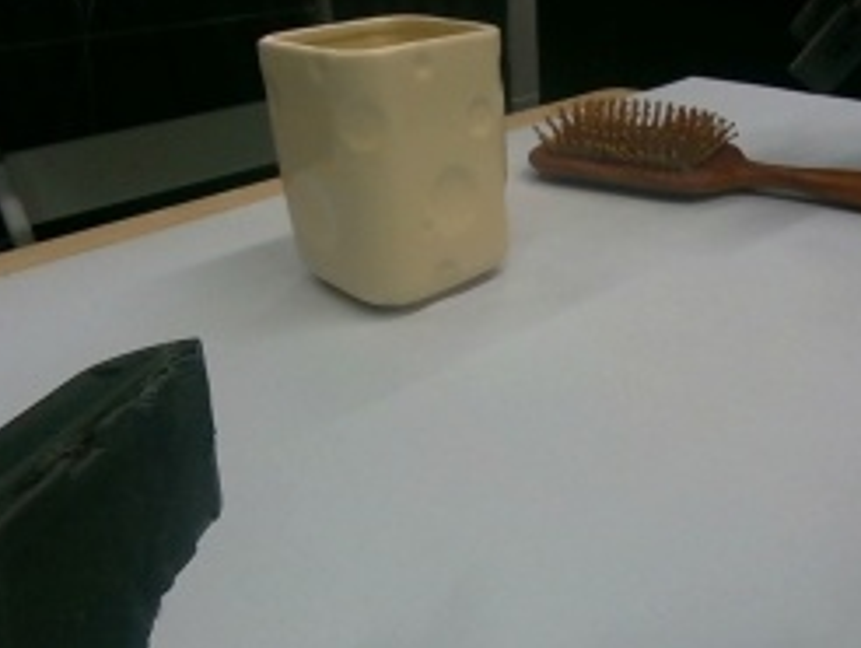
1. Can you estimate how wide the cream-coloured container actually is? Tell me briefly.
9.8 cm wide.
